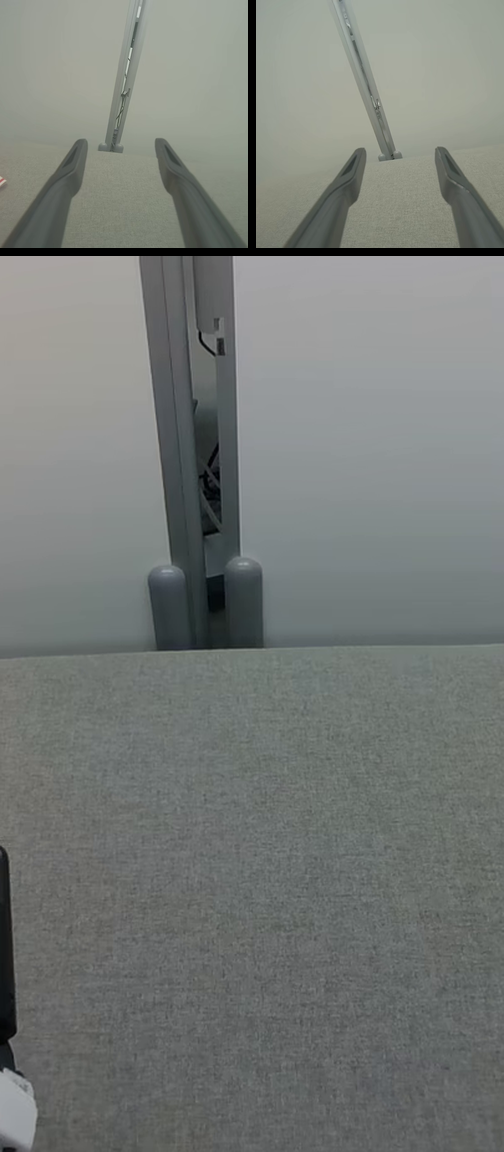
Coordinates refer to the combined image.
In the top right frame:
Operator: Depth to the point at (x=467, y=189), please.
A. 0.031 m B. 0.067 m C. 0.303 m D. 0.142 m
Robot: B. 0.067 m
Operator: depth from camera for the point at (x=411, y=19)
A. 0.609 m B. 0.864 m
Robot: A. 0.609 m
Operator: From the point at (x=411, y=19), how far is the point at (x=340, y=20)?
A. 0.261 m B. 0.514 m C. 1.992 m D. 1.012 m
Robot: A. 0.261 m
